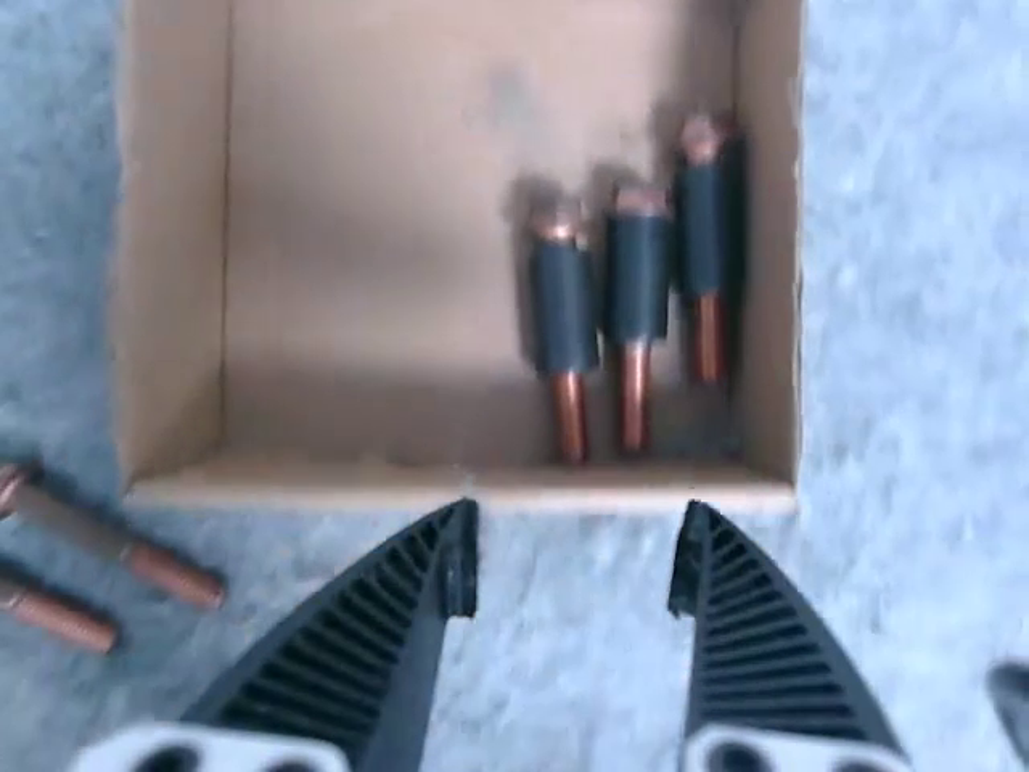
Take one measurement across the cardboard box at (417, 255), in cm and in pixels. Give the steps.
Physical size ≈ 15.4 cm
Edges: (118, 255), (796, 255)
Size in the image = 796 − 118 = 678 px
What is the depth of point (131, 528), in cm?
21.3
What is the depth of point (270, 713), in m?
0.076
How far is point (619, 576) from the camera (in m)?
0.213
